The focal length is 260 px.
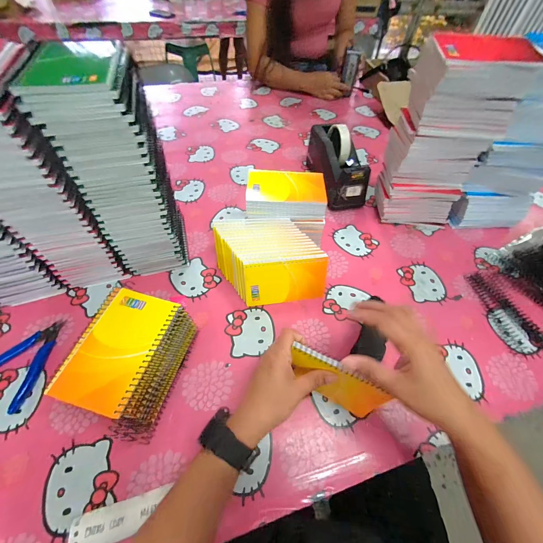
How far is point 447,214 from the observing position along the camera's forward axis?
53.3cm

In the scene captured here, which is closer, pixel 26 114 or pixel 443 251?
pixel 26 114

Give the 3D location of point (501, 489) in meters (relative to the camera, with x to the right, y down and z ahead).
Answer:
(0.199, 0.188, 0.226)

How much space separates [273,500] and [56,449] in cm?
26.2

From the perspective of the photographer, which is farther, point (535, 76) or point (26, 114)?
point (535, 76)

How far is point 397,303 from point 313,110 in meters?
0.72

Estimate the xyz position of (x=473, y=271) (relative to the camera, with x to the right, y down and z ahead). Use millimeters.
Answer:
(376, 0, 489)

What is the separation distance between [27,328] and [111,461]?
247mm

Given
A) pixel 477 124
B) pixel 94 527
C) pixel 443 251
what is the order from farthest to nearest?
pixel 443 251, pixel 477 124, pixel 94 527

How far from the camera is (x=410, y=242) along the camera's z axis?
1.727 ft

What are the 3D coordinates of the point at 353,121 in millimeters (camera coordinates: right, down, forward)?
(259, -473, 827)

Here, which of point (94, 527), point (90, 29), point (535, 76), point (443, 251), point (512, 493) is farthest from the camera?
point (90, 29)

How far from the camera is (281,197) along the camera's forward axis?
440 mm

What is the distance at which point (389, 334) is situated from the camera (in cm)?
25.9

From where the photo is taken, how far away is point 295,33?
37.92 inches

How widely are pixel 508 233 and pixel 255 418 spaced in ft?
2.08

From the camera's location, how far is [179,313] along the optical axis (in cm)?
34.0

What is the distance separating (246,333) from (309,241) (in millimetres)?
176

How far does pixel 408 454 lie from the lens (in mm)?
321

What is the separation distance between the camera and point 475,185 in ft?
1.60

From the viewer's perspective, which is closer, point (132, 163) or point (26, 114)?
point (26, 114)

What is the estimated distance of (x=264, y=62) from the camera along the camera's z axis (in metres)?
0.90

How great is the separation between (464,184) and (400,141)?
15.5 cm
